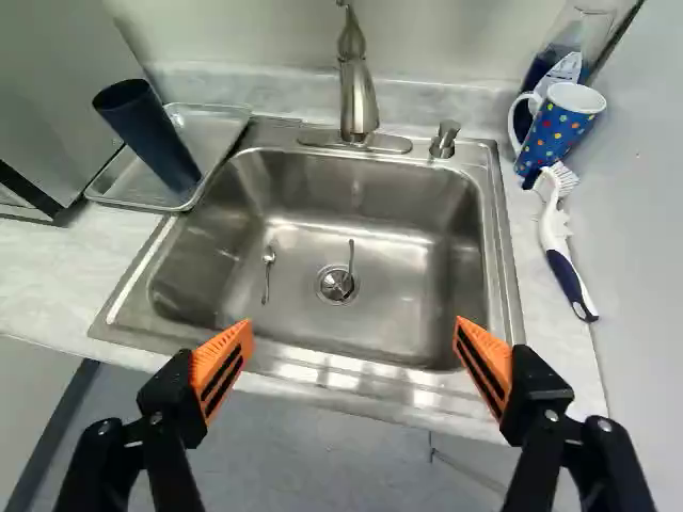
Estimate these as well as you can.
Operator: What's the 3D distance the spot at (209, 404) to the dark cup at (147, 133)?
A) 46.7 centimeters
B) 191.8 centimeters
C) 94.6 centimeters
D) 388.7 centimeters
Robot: A
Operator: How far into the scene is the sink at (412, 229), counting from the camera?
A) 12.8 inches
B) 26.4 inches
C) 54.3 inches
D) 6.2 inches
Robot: B
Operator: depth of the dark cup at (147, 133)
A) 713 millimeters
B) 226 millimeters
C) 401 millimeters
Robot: C
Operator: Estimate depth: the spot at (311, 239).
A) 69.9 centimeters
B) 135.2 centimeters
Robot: A
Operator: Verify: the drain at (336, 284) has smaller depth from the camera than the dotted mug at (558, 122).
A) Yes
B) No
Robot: B
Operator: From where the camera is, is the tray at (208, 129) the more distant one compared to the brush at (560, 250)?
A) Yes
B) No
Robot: A
